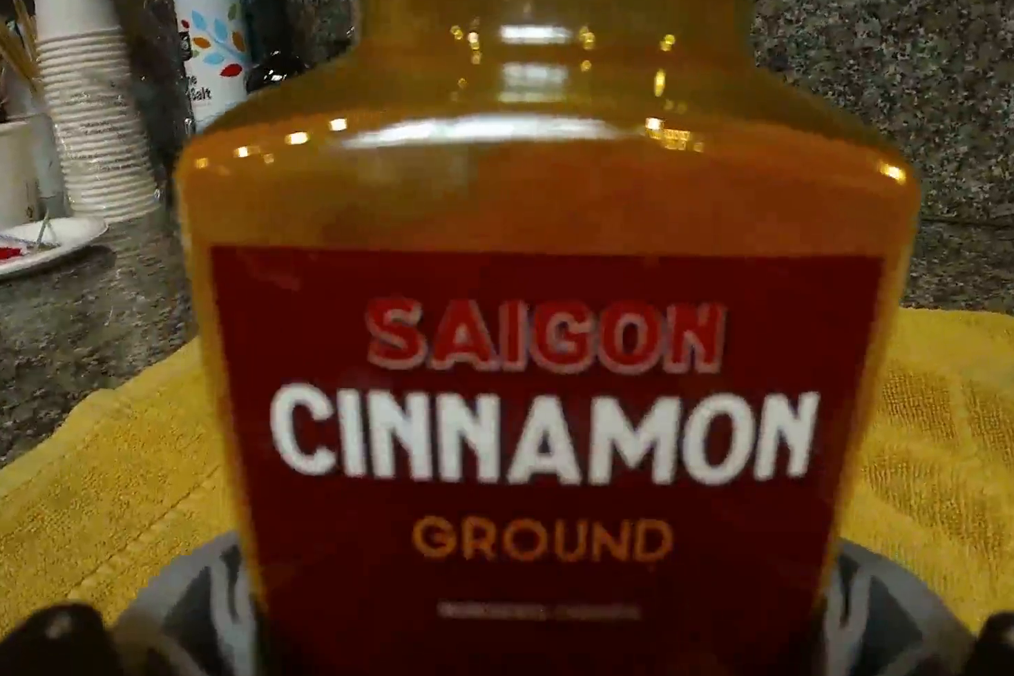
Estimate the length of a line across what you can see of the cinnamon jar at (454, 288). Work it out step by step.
True size: about 7.4 cm
Edges: (200, 333), (920, 207)
Size in pixels = sqrt((920 - 200)^2 + (333 - 207)^2) = 731 px
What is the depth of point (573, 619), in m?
0.076
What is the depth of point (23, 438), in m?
0.276
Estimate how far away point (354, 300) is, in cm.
6.3
